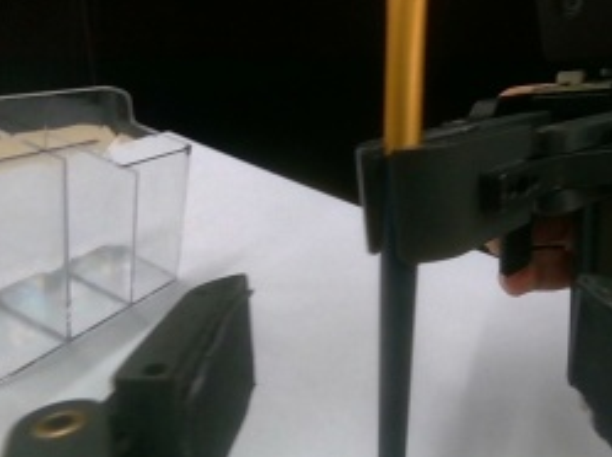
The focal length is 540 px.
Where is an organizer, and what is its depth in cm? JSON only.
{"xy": [23, 190], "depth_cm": 20.1}
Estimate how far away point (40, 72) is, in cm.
110.1
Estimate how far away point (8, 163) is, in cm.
19.1
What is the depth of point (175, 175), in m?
0.28
